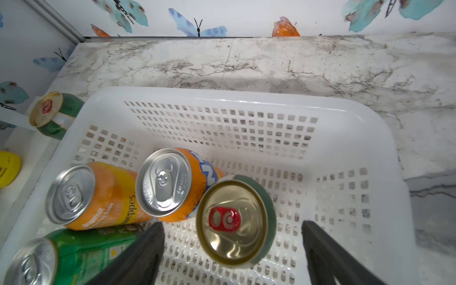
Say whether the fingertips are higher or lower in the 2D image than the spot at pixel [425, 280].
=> higher
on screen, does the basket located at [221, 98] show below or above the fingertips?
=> above
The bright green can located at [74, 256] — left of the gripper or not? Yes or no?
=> yes
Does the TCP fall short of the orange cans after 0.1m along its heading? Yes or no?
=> no
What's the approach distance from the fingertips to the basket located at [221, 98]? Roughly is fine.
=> 0.11m
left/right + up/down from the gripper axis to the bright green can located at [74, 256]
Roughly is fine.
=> left: 0.14m and down: 0.06m
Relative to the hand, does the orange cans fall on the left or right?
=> left
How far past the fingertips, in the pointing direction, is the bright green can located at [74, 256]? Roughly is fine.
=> 0.02m
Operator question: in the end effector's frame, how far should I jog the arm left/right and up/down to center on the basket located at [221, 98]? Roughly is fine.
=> left: 0.01m and up: 0.05m
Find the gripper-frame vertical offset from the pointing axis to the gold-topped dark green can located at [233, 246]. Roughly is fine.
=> down: 0.02m
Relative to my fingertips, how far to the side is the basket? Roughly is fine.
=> left: 0.01m
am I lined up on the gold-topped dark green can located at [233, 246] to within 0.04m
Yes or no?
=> yes
